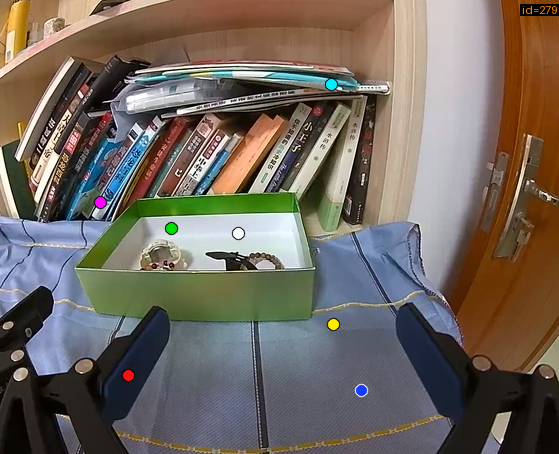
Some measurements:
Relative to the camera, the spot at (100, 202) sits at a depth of 45 centimetres.
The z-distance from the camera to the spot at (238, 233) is 46 centimetres.
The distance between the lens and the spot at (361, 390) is 21 centimetres.
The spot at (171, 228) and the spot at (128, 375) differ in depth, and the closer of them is the spot at (128, 375).
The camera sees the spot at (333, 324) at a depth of 29 centimetres.
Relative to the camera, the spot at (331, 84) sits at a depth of 29 centimetres.
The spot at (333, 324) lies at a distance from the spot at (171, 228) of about 32 centimetres.
